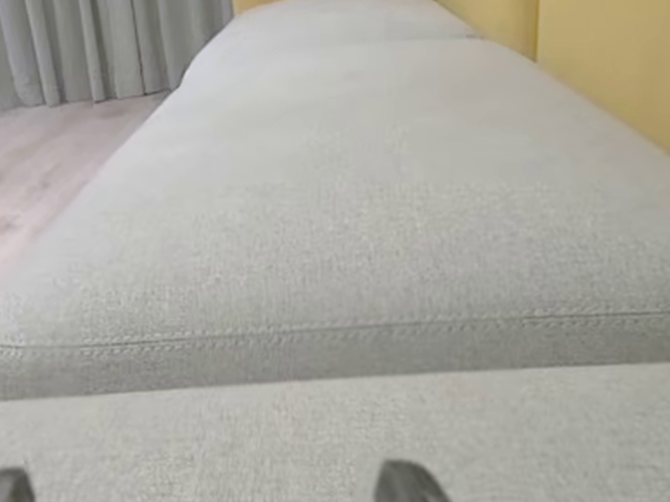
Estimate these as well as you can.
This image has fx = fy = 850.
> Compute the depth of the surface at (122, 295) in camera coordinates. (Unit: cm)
~55.1 cm
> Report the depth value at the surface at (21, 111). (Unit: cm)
~350.2 cm
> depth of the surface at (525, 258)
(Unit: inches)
~22.0 in
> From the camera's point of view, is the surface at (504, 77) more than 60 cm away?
Yes
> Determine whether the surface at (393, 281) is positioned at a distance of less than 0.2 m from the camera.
No
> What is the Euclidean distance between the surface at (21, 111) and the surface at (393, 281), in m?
~3.287 m
